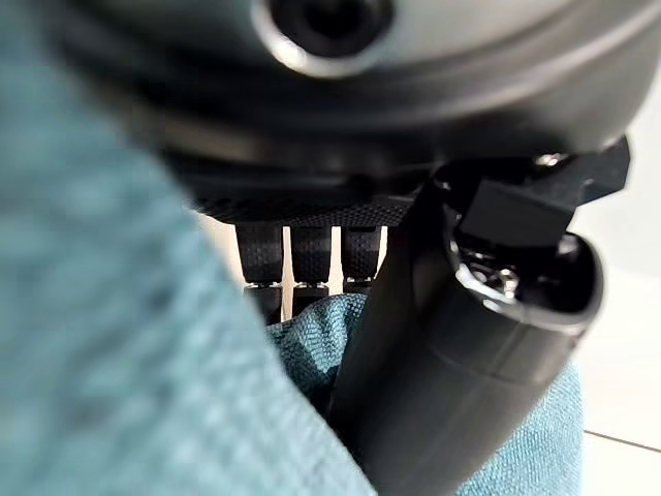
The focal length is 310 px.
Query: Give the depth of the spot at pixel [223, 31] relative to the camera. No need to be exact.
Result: Close to 42 mm.
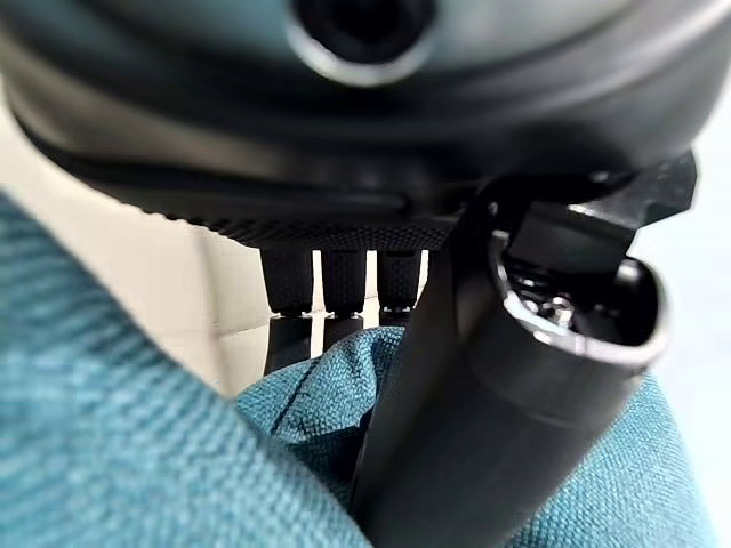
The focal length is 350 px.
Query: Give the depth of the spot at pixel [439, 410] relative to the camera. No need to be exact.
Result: Close to 67 mm.
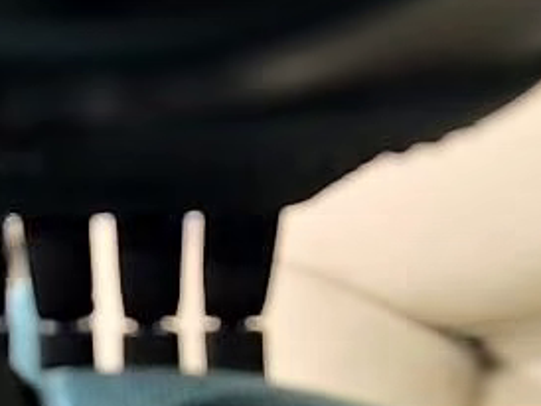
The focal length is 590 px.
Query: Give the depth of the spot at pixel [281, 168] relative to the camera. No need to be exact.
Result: Close to 70 mm.
